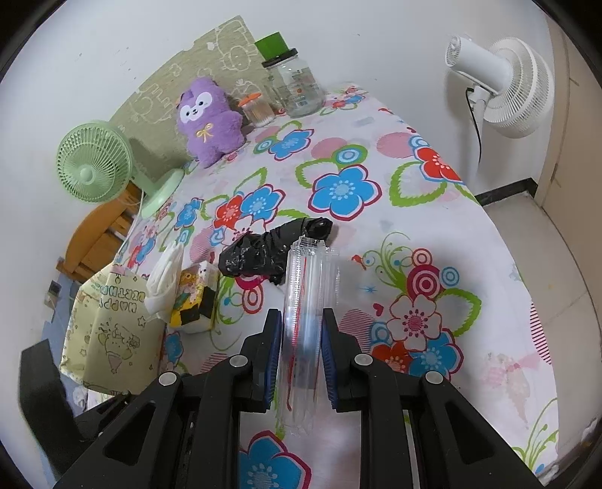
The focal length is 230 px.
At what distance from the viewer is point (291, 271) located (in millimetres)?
122

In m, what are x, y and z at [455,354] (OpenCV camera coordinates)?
(0.105, 0.066, 0.120)

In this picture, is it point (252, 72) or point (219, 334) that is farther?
point (252, 72)

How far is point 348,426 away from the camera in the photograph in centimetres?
12.6

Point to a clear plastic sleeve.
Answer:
(305, 301)

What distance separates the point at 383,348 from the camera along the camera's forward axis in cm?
14.7

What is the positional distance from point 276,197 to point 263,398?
254 millimetres

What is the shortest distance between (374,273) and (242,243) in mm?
120

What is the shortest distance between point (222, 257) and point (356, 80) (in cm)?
54.8

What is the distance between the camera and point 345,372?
7.3cm

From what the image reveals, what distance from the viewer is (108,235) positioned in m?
0.73

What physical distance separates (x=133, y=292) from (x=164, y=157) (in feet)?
1.72

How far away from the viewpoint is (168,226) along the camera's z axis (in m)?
0.41

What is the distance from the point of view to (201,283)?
23.1 cm

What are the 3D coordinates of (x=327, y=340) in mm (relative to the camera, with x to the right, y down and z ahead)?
(12, 36, 95)

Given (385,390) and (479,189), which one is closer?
(385,390)

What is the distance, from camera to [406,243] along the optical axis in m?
0.18
